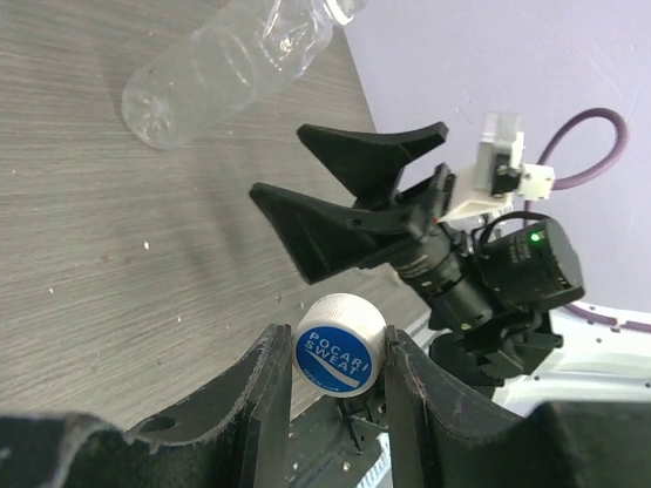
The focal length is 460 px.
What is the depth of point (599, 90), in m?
0.655
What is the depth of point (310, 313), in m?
0.145
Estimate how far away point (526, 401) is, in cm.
48.2
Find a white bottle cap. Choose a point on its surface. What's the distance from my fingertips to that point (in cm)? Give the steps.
Where the fingertips would meet: pixel (337, 340), depth ≈ 14.9 cm
White bottle cap: pixel (338, 339), depth ≈ 13.8 cm
Forward = object depth - fingertip depth = 13.8 - 14.9 = -1.1 cm
Right of the fingertips ≈ 0.0 cm
Down from the fingertips ≈ -0.2 cm
Total distance = sqrt(forward^2 + right^2 + down^2) = sqrt((-1.1)^2 + 0.0^2 + (-0.2)^2) = 1.1 cm
